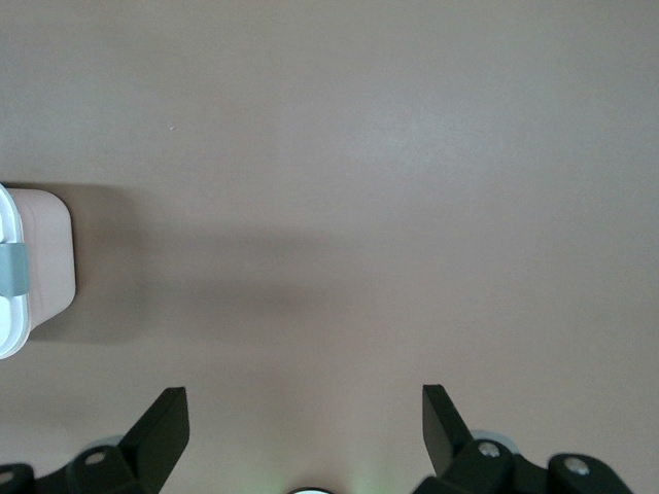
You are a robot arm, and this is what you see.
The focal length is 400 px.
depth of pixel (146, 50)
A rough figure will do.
57 cm from the camera.
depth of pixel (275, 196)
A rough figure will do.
60 cm from the camera.
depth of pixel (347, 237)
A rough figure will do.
61 cm from the camera.
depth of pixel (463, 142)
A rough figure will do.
58 cm from the camera.
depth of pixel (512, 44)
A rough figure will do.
55 cm from the camera.
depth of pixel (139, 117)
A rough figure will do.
59 cm from the camera.
